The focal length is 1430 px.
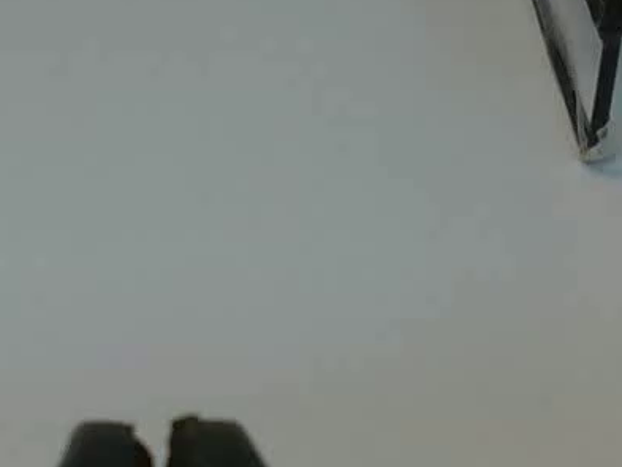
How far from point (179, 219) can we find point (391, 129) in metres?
0.066

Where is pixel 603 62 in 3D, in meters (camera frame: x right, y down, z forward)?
(0.071, -0.042, 0.360)

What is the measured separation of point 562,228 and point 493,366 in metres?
0.050

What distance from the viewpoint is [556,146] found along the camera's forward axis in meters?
0.383

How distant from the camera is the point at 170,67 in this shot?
406 mm

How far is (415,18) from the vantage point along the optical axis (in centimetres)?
42.6

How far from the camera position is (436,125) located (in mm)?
389

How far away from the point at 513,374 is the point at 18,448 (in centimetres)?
11.0

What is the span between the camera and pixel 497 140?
0.385 meters

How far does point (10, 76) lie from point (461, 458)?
0.578 feet

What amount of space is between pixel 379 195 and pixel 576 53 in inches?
2.82

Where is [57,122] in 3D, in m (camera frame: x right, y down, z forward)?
(-0.069, -0.030, 0.387)

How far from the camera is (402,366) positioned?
12.86 inches

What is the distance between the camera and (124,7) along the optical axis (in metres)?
0.428

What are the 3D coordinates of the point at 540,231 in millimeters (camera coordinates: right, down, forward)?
(55, -1, 360)

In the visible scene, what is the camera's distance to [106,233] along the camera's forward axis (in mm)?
355

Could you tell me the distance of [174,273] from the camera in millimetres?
346

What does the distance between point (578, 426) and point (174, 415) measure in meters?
0.086
